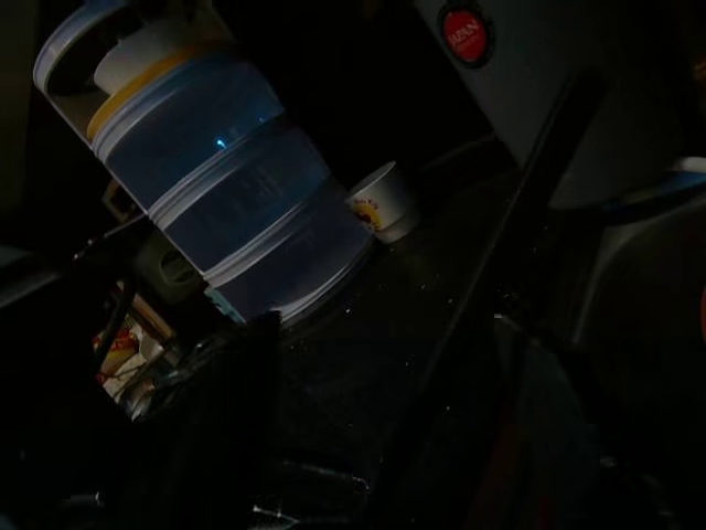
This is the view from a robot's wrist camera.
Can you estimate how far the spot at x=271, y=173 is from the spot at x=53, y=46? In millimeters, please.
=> About 246 mm
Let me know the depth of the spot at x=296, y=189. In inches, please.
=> About 21.4 in
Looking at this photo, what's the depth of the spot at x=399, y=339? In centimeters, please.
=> About 36.6 cm
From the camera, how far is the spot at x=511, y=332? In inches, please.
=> About 4.4 in
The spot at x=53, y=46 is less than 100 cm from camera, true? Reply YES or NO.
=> YES
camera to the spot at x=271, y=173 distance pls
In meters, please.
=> About 0.532 m
